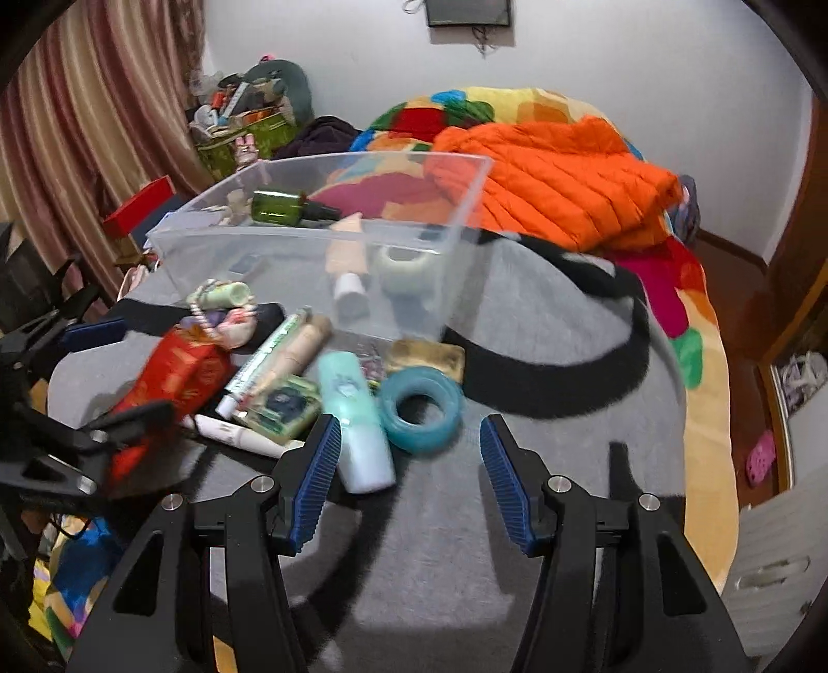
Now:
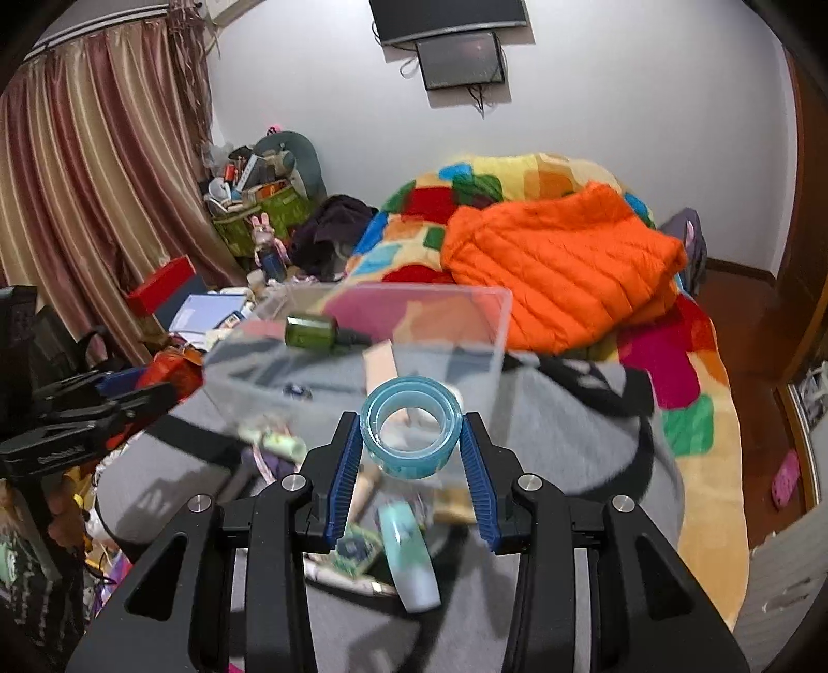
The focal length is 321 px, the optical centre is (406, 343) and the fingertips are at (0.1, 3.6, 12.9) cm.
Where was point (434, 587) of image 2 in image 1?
[386, 463]
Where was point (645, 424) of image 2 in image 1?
[640, 308]
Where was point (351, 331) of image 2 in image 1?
[319, 204]
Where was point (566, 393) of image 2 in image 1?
[550, 266]
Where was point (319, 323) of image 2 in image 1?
[286, 194]
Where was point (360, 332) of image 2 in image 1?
[329, 207]
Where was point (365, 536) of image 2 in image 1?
[301, 388]
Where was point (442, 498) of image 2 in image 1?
[400, 351]
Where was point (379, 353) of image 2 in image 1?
[347, 223]
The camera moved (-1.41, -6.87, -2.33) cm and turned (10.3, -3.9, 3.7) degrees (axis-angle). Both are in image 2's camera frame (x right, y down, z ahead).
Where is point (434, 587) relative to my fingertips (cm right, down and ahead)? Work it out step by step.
Same point in image 1: (386, 463)
Lens distortion: too large to triangulate
Depth by eye ≈ 14.4 cm
Right of the camera ≈ 1.6 cm
Down from the camera ≈ 14.0 cm
Offset = (right, down, depth) - fingertips = (1.6, 14.0, 14.4) - (0.1, 3.6, 12.9) = (1.5, 10.4, 1.5) cm
Would the fingertips close on that exact spot? no
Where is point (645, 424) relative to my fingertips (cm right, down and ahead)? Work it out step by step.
Same point in image 1: (640, 308)
Lens distortion: too large to triangulate
Depth by eye ≈ 19.4 cm
Right of the camera ≈ 18.8 cm
Down from the camera ≈ 6.4 cm
Offset = (right, down, depth) - fingertips = (18.8, 6.4, 19.4) - (0.1, 3.6, 12.9) = (18.7, 2.8, 6.5) cm
Would the fingertips close on that exact spot? no
